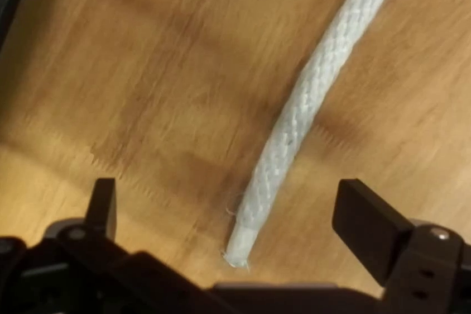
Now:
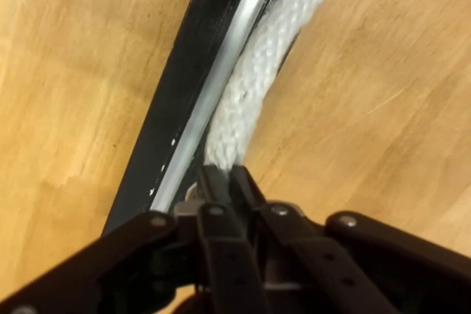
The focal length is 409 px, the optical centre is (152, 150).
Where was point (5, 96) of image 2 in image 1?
out of view
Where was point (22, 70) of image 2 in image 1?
out of view
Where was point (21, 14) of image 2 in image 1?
out of view
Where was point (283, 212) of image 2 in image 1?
on the gripper
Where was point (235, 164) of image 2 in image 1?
moved
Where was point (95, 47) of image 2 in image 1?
out of view
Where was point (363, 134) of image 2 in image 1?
out of view
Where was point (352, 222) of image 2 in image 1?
on the gripper
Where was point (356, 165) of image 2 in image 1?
out of view
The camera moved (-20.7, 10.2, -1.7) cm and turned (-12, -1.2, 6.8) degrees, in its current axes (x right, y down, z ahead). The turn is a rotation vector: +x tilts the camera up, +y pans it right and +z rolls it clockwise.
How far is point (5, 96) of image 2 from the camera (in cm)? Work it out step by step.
Same point in image 1: out of view, so can't triangulate
Estimated depth ≈ 34.3 cm
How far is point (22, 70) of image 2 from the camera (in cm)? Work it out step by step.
Same point in image 1: out of view, so can't triangulate
Estimated depth ≈ 33.1 cm
